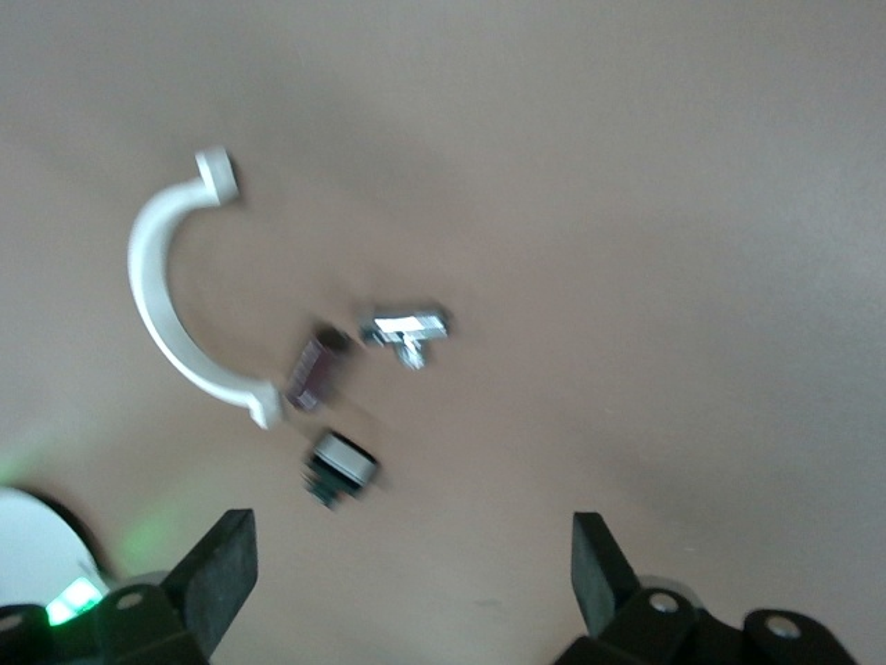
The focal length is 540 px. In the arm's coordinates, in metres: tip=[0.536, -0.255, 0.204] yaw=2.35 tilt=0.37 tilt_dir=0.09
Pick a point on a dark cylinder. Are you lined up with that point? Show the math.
Dark cylinder: at (312, 371)
Where the gripper would land: (506, 318)
Error right in the image ≈ -0.134 m
Error up in the image ≈ -0.040 m
Image right, in the arm's axes = (cos(yaw), sin(yaw)) = (cos(2.35), sin(2.35)) = (-0.703, 0.711)
Image up, in the arm's axes = (-sin(yaw), cos(yaw)) = (-0.711, -0.703)
Move = error right * image right + error up * image up = -0.134 * (-0.703, 0.711) + (-0.040) * (-0.711, -0.703) = (0.123, -0.067) m
Goal = tip + move = (0.536, -0.255) + (0.123, -0.067) = (0.659, -0.322) m
Distance to move = sqrt(0.123^2 + (-0.067)^2) = 0.140 m
Lined up (within 0.02 m)? 0.140 >= 0.02, so no
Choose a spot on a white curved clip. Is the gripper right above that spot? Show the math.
White curved clip: at (152, 291)
Where the gripper would land: (506, 318)
Error right in the image ≈ -0.267 m
Error up in the image ≈ 0.009 m
Image right, in the arm's axes = (cos(yaw), sin(yaw)) = (cos(2.35), sin(2.35)) = (-0.703, 0.711)
Image up, in the arm's axes = (-sin(yaw), cos(yaw)) = (-0.711, -0.703)
Move = error right * image right + error up * image up = -0.267 * (-0.703, 0.711) + 0.009 * (-0.711, -0.703) = (0.181, -0.196) m
Goal = tip + move = (0.536, -0.255) + (0.181, -0.196) = (0.717, -0.451) m
Distance to move = sqrt(0.181^2 + (-0.196)^2) = 0.267 m
Lined up (within 0.02 m)? 0.267 >= 0.02, so no
